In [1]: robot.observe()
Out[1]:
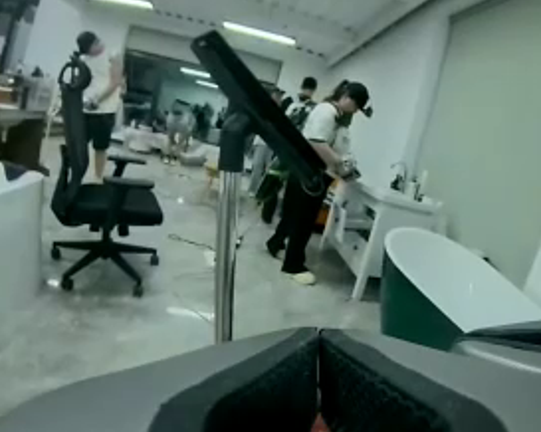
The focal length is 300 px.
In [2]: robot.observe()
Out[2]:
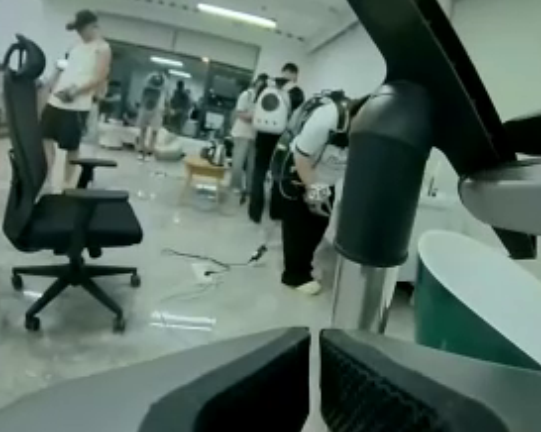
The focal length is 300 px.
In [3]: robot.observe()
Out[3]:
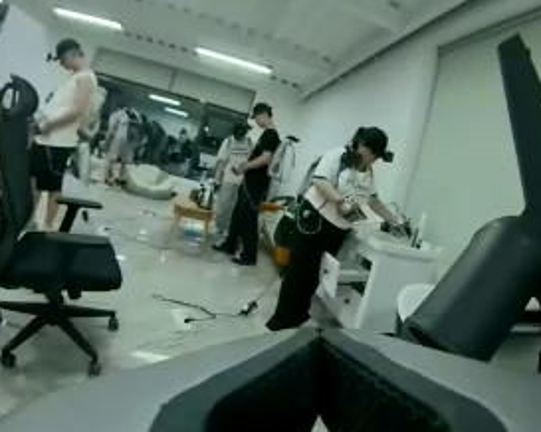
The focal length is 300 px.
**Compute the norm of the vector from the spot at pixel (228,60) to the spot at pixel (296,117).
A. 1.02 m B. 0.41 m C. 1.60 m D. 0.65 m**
C

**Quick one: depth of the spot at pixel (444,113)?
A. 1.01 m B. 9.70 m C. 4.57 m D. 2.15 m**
D

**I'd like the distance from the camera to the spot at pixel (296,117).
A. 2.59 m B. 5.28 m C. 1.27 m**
B

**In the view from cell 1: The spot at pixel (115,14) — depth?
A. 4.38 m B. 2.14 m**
A

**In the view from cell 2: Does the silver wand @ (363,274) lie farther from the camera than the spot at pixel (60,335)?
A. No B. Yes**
A

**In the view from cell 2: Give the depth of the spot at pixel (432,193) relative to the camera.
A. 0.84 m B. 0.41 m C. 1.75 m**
C

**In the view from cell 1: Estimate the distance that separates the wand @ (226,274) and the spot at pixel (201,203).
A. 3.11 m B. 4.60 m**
A

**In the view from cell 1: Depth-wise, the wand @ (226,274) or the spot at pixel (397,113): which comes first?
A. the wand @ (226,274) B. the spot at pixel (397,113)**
A

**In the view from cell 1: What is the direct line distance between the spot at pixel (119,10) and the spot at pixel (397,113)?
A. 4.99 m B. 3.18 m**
A

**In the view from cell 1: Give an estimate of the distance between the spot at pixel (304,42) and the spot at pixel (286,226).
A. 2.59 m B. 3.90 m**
B

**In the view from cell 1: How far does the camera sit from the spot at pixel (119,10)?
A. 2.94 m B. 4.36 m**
B

